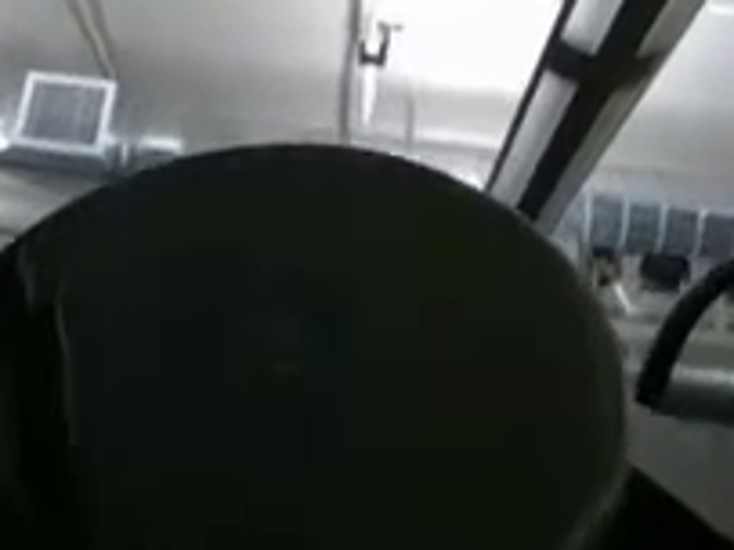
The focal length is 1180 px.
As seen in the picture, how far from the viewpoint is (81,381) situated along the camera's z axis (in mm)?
75

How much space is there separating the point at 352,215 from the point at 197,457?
0.022 metres

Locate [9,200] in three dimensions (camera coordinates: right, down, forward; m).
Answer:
(-1.567, -0.321, 4.916)

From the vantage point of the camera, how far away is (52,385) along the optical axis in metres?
0.075

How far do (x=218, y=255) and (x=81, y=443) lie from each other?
17 millimetres

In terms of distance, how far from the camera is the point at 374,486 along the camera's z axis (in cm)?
7.1

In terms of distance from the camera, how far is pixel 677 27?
212.8 cm

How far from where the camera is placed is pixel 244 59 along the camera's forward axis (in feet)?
13.488

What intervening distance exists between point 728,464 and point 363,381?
28 millimetres

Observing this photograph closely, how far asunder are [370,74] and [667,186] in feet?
3.923

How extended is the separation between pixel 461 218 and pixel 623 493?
22mm

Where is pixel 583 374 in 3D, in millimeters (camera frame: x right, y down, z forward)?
(13, 6, 76)

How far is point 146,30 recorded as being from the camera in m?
3.985

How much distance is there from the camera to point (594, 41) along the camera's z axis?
2.199m

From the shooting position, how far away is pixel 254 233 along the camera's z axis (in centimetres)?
8.3

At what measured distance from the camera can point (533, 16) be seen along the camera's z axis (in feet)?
12.115

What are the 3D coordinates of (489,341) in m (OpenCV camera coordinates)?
(0.007, 0.004, 0.078)
